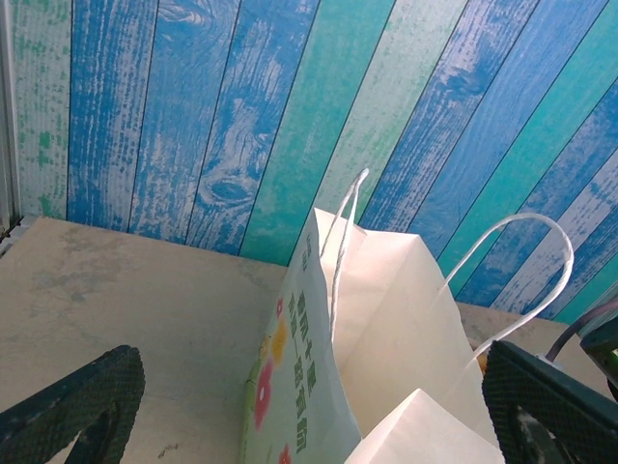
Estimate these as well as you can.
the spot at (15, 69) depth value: 0.486 metres
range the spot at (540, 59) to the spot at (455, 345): 0.501 metres
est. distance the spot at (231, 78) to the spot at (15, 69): 0.275 metres
